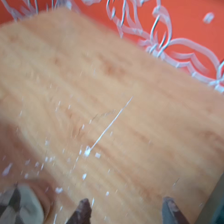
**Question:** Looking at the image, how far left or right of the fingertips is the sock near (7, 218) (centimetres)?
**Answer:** Left 17.0 cm.

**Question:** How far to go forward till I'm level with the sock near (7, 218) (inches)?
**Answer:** Approx. 3.1 in.

